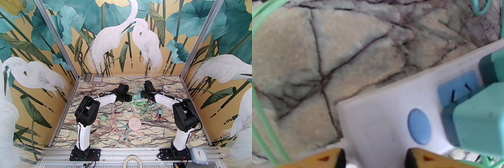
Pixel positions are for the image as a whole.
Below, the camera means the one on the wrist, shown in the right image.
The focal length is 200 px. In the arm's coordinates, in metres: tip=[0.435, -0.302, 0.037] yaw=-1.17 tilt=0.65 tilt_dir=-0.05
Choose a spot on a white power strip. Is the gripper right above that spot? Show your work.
White power strip: at (382, 119)
Where the gripper would land: (366, 150)
Gap right in the picture ~ 0.007 m
Gap up in the picture ~ 0.016 m
Picture right, in the arm's axes = (cos(yaw), sin(yaw)) = (cos(-1.17), sin(-1.17)) = (0.390, -0.921)
Picture up, in the arm's axes = (-sin(yaw), cos(yaw)) = (0.921, 0.390)
Move = gap right * picture right + gap up * picture up = 0.007 * (0.390, -0.921) + 0.016 * (0.921, 0.390) = (0.017, 0.000) m
Goal = tip + move = (0.435, -0.302) + (0.017, 0.000) = (0.452, -0.302) m
Length of the move = sqrt(0.017**2 + 0.000**2) = 0.017 m
Lined up (within 0.02 m)? 0.017 < 0.02, so yes
